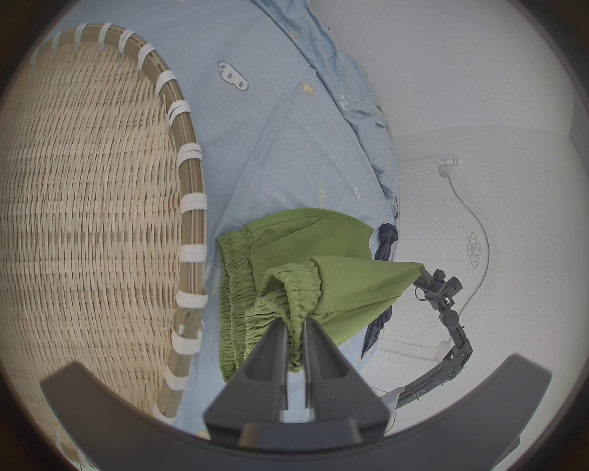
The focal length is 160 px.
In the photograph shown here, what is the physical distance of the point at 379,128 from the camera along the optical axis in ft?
1.75

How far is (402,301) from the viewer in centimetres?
83.4

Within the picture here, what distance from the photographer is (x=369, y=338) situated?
580 mm

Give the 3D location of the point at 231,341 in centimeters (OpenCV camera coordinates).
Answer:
(-6.5, 11.1, 14.2)

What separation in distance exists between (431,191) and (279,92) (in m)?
1.25

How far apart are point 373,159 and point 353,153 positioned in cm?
20.0

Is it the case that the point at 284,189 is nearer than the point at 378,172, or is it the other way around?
the point at 284,189

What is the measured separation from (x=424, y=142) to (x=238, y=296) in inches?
71.63

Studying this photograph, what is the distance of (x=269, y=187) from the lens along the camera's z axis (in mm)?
199

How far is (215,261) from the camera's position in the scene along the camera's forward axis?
0.15m

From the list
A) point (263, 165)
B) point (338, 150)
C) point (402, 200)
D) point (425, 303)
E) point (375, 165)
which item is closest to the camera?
point (263, 165)

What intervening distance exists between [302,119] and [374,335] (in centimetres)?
82.8

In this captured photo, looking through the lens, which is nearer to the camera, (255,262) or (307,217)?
(255,262)

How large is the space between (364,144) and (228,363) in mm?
685

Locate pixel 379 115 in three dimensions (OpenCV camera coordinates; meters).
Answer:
(0.352, -0.500, 0.510)

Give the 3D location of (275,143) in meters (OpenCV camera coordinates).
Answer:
(-0.026, -0.131, 0.205)

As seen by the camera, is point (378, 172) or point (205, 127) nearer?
point (205, 127)

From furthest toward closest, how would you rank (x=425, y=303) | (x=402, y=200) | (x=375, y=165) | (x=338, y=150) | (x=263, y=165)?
(x=402, y=200)
(x=425, y=303)
(x=375, y=165)
(x=338, y=150)
(x=263, y=165)

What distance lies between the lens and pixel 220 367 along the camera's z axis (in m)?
0.14

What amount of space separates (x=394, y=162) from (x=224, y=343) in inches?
37.98

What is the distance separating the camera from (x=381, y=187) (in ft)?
2.39

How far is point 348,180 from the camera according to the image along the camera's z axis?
395mm

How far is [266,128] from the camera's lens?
19.1 centimetres
